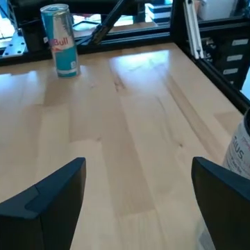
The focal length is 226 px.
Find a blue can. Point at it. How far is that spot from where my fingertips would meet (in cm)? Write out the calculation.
Where the fingertips would meet: pixel (136, 166), depth ≈ 11.0 cm
Blue can: pixel (59, 40), depth ≈ 43.0 cm
Forward = object depth - fingertip depth = 43.0 - 11.0 = 32.0 cm
Right of the fingertips ≈ -11.6 cm
Down from the fingertips ≈ -18.7 cm
Total distance = sqrt(forward^2 + right^2 + down^2) = sqrt(32.0^2 + (-11.6)^2 + (-18.7)^2) = 38.8 cm
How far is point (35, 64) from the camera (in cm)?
54.2
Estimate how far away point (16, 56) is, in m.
0.539
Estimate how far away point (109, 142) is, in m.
0.335
